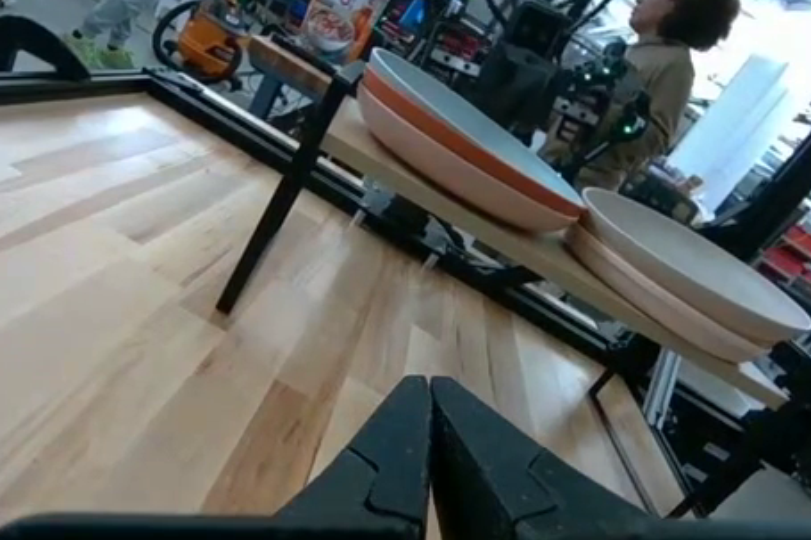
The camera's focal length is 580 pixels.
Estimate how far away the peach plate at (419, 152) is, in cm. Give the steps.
Actual span ≈ 15.3 cm
Edge pixels: (360, 111), (552, 230)
Span in pixels = √((552 − 360)² + (230 − 111)²) = 226 px
Depth = focal length × actual span / span in pixels = 580 × 15.3 / 226 = 39.3 cm
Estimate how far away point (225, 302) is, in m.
0.410
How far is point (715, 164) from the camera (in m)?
4.200
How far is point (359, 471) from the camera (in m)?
0.068
